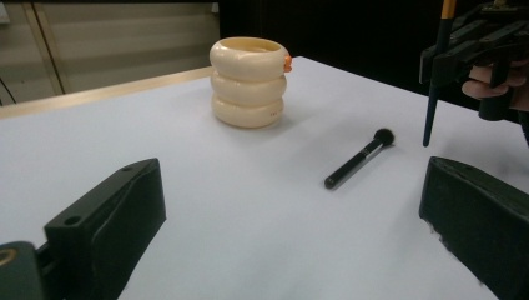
The true width of the cup is 9.6 cm.
From where the picture was taken, the cup is about 31.1 cm away.
